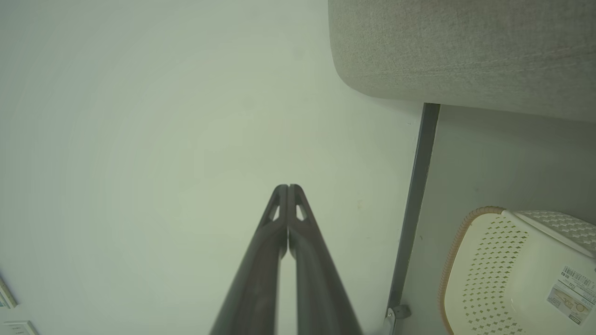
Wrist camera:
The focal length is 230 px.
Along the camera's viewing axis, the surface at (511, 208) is 0.451m out.
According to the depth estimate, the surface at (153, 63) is 0.453m from the camera.
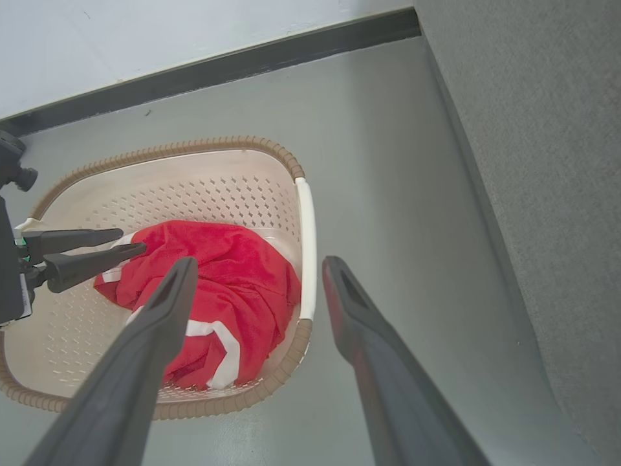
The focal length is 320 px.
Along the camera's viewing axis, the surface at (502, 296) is 0.345m out.
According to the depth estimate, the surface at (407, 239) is 0.388m from the camera.
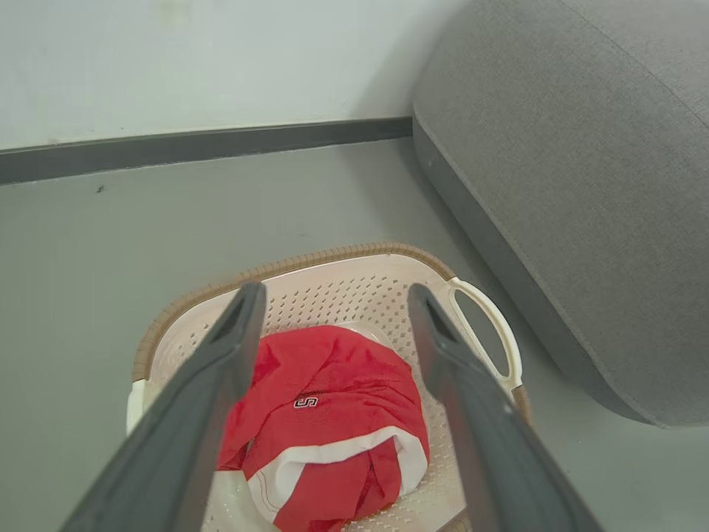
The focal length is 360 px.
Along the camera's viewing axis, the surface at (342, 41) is 0.470m out.
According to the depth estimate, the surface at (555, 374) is 0.537m from the camera.
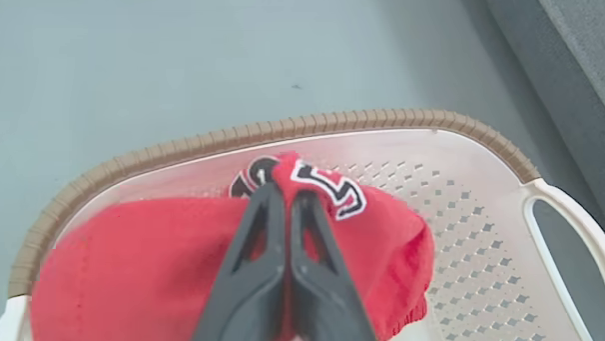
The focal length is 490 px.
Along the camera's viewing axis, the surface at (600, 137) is 0.421m out.
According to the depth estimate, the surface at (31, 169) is 0.360m from the camera.
